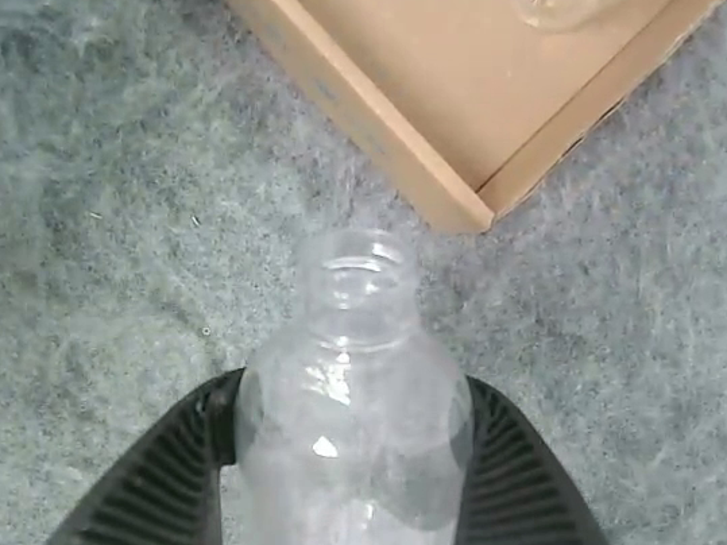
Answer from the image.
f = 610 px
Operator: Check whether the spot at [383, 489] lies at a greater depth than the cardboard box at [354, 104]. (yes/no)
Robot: no
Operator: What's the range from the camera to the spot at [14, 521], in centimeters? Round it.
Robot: 21
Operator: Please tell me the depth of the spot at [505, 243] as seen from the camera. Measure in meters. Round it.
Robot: 0.24
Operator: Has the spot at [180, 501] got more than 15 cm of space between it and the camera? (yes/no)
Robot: no
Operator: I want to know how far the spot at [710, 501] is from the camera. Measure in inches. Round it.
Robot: 10
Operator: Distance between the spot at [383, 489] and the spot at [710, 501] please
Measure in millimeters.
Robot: 209
